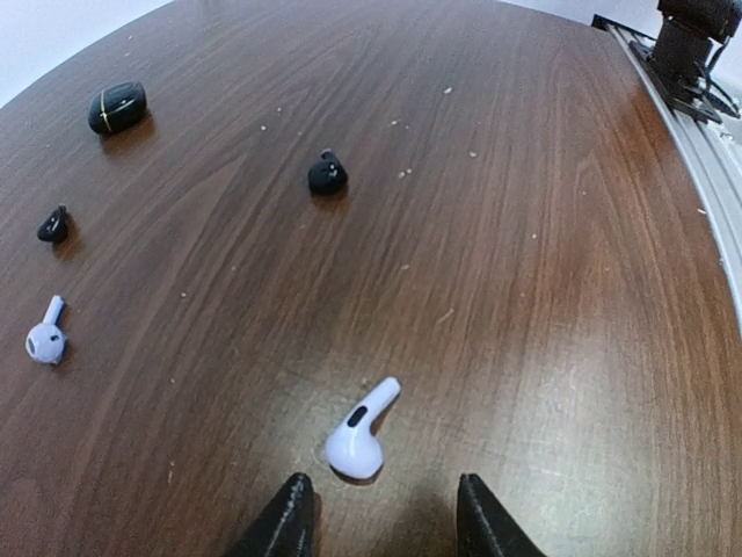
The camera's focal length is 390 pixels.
Would the camera flash's light be stronger by the time it reached the pale earbud at (351,447) than at the black earbud at (328,176)?
A: yes
B: no
A: yes
If pixels are streamed from the bottom row upward, does the black earbud at (328,176) arrive before the pale earbud at (351,447)?
A: no
B: yes
A: no
